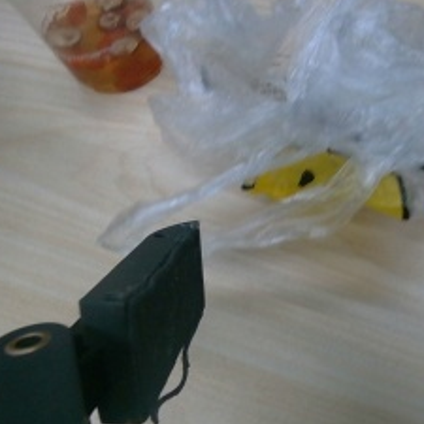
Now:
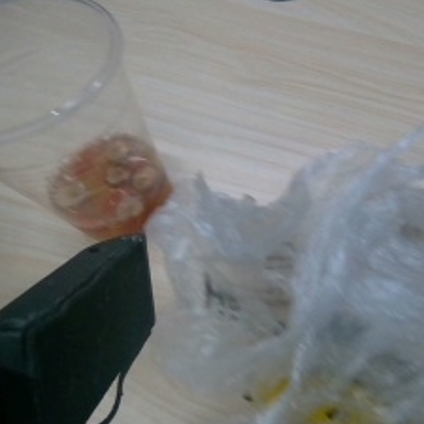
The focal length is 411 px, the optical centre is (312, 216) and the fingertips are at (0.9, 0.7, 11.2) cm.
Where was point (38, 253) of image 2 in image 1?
[36, 104]
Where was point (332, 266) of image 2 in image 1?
[324, 51]
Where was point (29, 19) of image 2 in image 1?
out of view
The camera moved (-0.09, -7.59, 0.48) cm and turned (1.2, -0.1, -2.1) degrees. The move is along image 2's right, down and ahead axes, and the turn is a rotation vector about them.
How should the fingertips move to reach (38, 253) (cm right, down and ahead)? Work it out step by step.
In image 1: (36, 104)
Lens distortion: small
Without the rotation = (36, 104) rotated by (-1.2, 0.1, 2.1) degrees = (43, 103)
Disparity in y = 103 - 253 = -150 px
Pixels from centre = 103 - 216 = -113 px
Depth = (focal length * move down - pixels from centre * move ahead) / disparity = (411 * (-7.59) - (-113) * 0.48) / (-150) = (-3119.49 - (-54.24)) / (-150) = -3065.25 / (-150) = 20.4 cm
Right of the camera = (x - centre x) * depth / focal length = (38 - 312) * 20.4 / 411 = -13.6 cm
Down from the camera = (y - centre y) * depth / focal length = (253 - 216) * 20.4 / 411 = 1.8 cm
From the fingertips = (right, down, depth) - fingertips = (-13.6, 1.8, 20.4) - (0.9, 0.7, 11.2) = (-14.5, 1.1, 9.2) cm
If I closed now, would that point be between the fingertips? no
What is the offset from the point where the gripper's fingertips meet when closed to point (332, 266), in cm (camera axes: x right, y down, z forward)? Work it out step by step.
In image 1: (324, 51)
Lens distortion: small
Without the rotation = (324, 51) rotated by (-1.2, 0.1, 2.1) degrees = (330, 61)
Disparity in y = 61 - 266 = -205 px
Pixels from centre = 61 - 216 = -155 px
Depth = (focal length * move down - pixels from centre * move ahead) / disparity = (411 * (-7.59) - (-155) * 0.48) / (-205) = (-3119.49 - (-74.4)) / (-205) = -3045.09 / (-205) = 14.9 cm
Right of the camera = (x - centre x) * depth / focal length = (332 - 312) * 14.9 / 411 = 0.7 cm
Down from the camera = (y - centre y) * depth / focal length = (266 - 216) * 14.9 / 411 = 1.8 cm
From the fingertips = (right, down, depth) - fingertips = (0.7, 1.8, 14.9) - (0.9, 0.7, 11.2) = (-0.2, 1.1, 3.7) cm
If I closed now, would that point be between the fingertips? no
